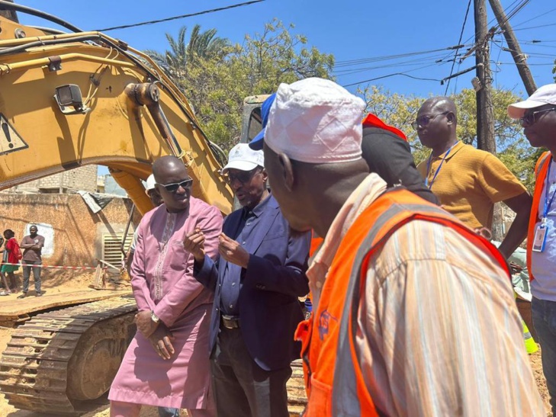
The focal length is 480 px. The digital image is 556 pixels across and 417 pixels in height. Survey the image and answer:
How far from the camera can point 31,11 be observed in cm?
338

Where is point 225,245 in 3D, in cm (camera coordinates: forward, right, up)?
(246, -27, -19)

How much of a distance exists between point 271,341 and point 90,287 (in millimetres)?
12899

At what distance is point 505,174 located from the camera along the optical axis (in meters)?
2.98

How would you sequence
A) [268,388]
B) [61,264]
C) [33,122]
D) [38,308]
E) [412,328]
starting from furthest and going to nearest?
[61,264], [38,308], [33,122], [268,388], [412,328]

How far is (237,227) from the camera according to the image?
3.01m

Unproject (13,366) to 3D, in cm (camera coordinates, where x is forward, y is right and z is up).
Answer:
(448, -250, -149)

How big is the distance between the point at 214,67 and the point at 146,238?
1782 cm

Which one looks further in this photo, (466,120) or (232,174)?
(466,120)

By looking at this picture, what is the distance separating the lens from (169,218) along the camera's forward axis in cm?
334

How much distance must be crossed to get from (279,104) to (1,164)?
238cm

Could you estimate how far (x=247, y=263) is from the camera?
2473mm

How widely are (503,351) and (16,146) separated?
9.95 feet

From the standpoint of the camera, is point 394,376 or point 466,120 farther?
point 466,120

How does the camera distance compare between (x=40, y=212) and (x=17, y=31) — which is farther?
(x=40, y=212)

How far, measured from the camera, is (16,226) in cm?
1461

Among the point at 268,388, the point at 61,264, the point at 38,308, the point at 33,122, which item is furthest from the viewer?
the point at 61,264

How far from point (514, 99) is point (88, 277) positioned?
22.9m

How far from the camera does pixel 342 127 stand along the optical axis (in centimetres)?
120

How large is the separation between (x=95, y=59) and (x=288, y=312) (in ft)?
8.32

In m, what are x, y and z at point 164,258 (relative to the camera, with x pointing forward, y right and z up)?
(3.21, -0.77, -0.33)

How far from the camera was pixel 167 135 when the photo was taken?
438 cm

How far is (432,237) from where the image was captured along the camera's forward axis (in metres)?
0.91
